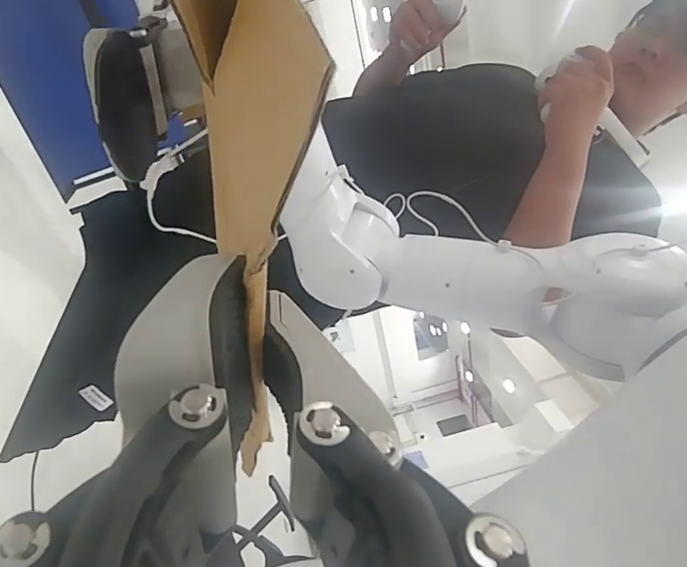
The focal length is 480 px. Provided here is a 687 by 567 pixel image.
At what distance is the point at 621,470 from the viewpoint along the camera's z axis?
316 mm

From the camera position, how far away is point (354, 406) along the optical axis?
0.323ft

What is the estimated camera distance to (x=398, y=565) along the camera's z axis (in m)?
0.066

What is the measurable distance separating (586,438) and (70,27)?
71.6 cm

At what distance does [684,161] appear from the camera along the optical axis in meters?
4.798

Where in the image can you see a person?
[540, 137]

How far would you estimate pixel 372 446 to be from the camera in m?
0.087

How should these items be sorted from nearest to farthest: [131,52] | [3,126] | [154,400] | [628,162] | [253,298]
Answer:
[154,400] → [253,298] → [131,52] → [3,126] → [628,162]

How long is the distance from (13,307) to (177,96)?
0.271 m

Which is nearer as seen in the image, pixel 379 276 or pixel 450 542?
pixel 450 542

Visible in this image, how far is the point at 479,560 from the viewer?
0.235 feet

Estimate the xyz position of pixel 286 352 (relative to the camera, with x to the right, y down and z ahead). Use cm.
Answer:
(-1.4, 1.7, 11.4)

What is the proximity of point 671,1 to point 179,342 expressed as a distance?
107.0 cm

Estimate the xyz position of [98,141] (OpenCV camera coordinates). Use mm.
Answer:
(-348, -206, 642)

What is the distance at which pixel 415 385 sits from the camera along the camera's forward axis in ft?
22.858

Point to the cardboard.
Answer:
[256, 116]

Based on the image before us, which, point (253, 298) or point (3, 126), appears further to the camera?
point (3, 126)

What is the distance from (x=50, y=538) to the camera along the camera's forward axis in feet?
0.207

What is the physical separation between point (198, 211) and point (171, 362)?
0.642 m
